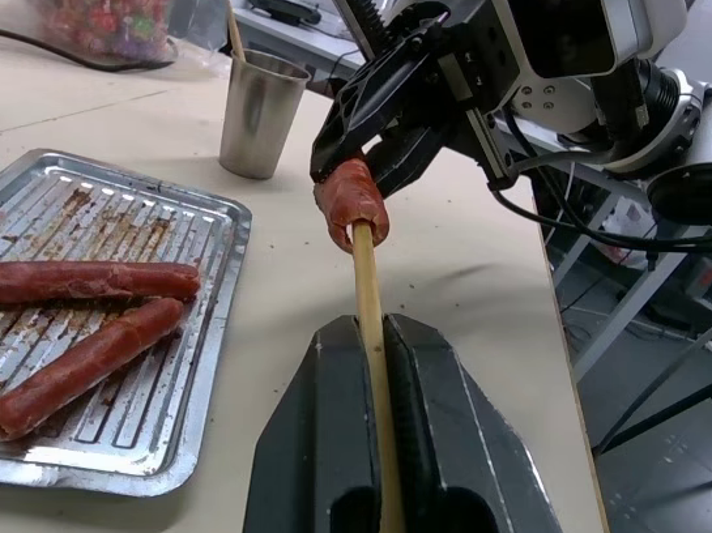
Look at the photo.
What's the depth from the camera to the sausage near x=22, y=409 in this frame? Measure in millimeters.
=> 168 mm or so.
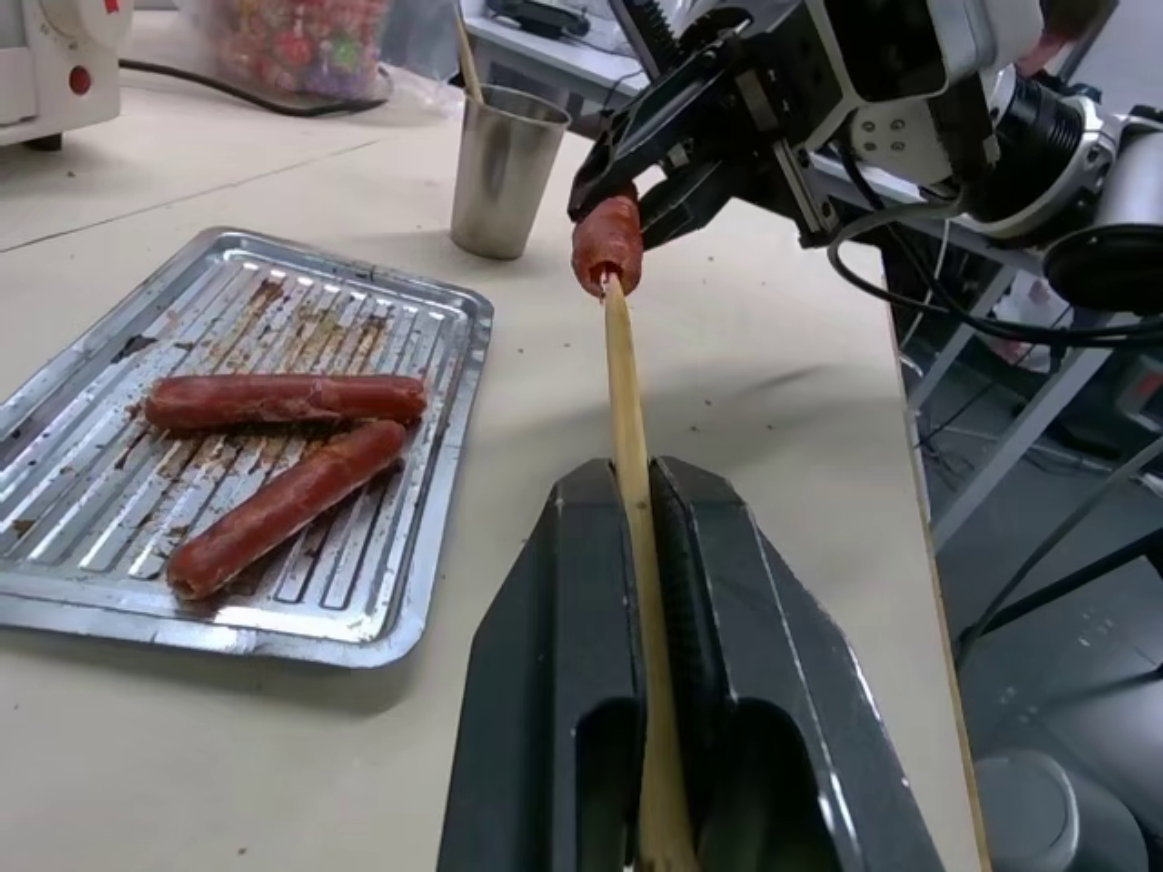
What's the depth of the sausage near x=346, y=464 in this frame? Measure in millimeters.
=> 221 mm or so.
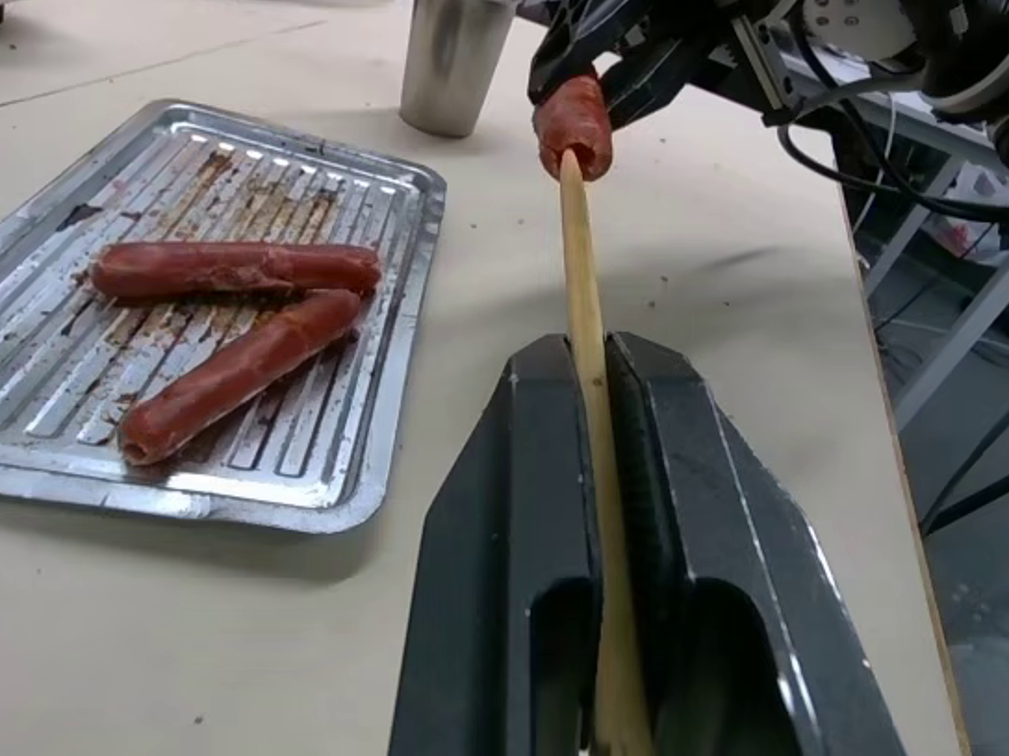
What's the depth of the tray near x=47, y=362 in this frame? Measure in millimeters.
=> 210 mm or so.
